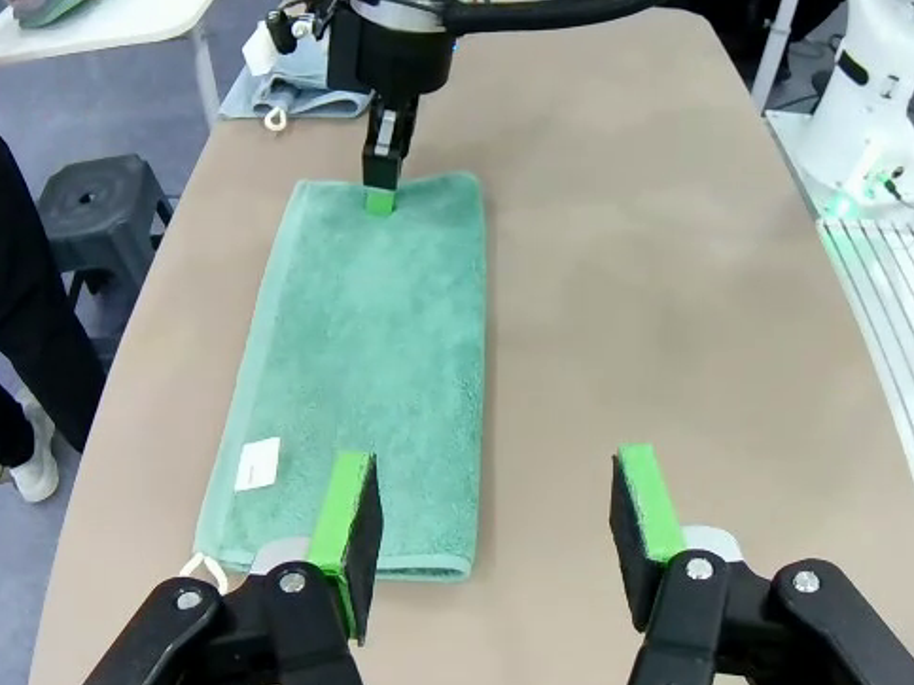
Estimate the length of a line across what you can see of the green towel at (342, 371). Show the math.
Actual size ≈ 17.4 cm
Edge pixels: (240, 366), (480, 379)
Size in pixels = √((480 - 240)² + (379 - 366)²) = 240 px
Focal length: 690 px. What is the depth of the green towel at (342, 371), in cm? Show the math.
Distance from the camera = focal length × actual size / size in pixels = 690 × 17.4 / 240 = 50.0 cm
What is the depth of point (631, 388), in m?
0.481
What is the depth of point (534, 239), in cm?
57.4
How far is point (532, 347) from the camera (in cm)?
50.0
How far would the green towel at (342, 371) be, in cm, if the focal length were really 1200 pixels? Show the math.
Distance from the camera = focal length × actual size / size in pixels = 1200 × 17.4 / 240 = 87.0 cm
